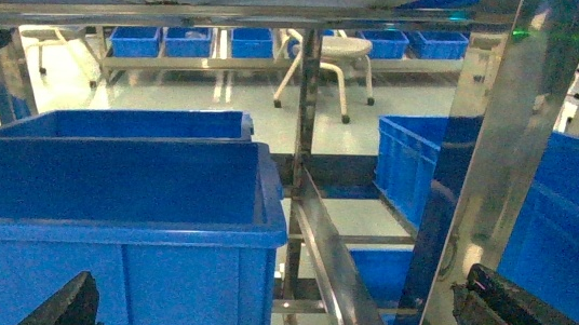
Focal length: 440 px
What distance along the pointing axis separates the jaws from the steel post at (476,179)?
136 millimetres

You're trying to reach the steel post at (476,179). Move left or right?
right

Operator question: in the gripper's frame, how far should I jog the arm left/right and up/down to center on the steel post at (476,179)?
right 122 millimetres / down 49 millimetres

